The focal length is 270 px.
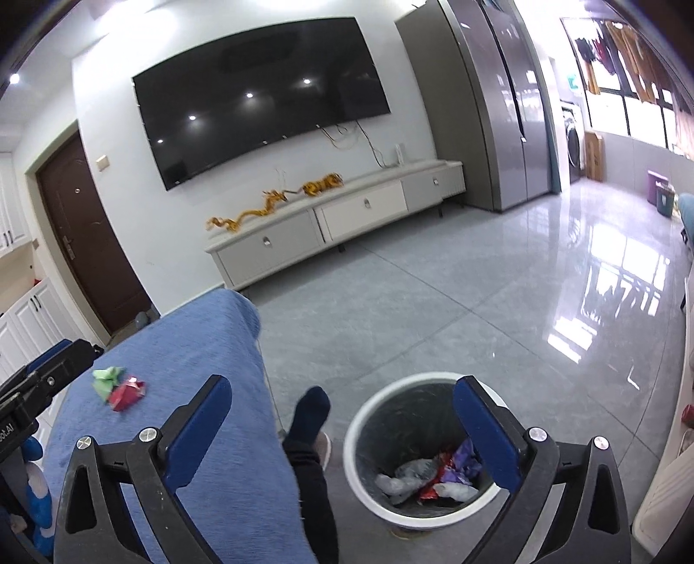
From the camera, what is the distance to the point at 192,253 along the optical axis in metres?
1.516

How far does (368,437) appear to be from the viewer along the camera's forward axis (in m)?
0.396

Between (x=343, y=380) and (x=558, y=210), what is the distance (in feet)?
6.624

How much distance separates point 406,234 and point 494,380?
4.013ft

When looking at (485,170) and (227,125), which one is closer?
(227,125)

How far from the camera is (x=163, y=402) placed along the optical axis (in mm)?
305

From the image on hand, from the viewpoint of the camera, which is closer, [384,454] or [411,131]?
[384,454]

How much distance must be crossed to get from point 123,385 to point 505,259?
4.949 ft

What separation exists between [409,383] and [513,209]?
1895 mm

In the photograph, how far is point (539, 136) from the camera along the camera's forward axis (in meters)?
1.442

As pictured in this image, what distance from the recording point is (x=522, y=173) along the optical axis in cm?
152.6

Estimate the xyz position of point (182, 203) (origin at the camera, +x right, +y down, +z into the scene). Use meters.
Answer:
(-0.990, -0.610, 1.350)

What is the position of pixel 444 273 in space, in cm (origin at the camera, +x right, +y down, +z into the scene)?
(49.0, -13.5, 122.3)

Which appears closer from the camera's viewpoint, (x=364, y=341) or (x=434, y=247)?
(x=364, y=341)

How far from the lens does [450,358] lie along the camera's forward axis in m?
0.820

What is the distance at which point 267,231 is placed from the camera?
138.6 cm

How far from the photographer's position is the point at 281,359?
3.449ft
